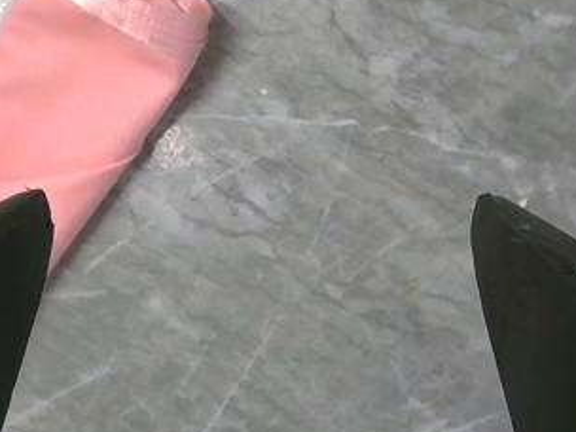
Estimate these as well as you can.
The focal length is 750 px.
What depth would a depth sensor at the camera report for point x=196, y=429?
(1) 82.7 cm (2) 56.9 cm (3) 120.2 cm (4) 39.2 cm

(4) 39.2 cm

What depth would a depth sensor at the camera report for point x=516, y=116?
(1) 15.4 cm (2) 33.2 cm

(2) 33.2 cm

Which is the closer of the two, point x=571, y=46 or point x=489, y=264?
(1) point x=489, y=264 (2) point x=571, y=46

(1) point x=489, y=264

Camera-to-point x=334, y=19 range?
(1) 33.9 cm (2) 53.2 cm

(1) 33.9 cm

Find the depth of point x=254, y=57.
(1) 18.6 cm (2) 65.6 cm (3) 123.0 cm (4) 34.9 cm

(4) 34.9 cm

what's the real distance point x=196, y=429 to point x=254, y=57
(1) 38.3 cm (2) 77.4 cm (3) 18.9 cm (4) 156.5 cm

(3) 18.9 cm

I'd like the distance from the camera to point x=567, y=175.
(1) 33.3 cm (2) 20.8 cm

(1) 33.3 cm

